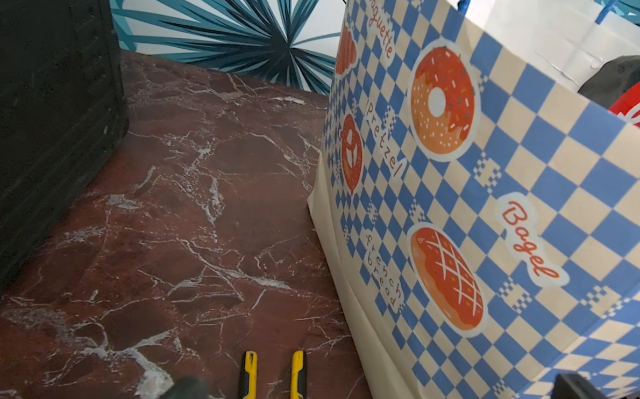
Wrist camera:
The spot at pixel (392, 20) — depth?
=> roughly 0.183 metres
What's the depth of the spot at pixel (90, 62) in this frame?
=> roughly 0.345 metres
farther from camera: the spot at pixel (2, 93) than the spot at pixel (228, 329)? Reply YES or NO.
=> NO
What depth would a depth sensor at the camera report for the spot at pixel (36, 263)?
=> roughly 0.341 metres
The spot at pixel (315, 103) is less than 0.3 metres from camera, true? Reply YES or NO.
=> NO
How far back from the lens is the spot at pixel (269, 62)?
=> roughly 0.631 metres
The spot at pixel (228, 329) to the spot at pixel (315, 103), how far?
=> roughly 0.383 metres
